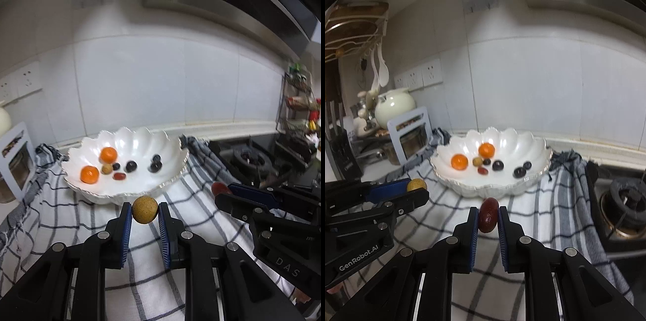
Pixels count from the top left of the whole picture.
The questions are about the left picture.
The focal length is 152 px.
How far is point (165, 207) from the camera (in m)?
0.11
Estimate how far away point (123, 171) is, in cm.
37.0
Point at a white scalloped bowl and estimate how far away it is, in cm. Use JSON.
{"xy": [166, 184], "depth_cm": 23.8}
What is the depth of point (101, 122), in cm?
43.4
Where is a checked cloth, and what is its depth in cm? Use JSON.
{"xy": [87, 222], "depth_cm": 25.7}
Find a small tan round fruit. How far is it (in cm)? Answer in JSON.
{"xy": [144, 209], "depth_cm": 11.1}
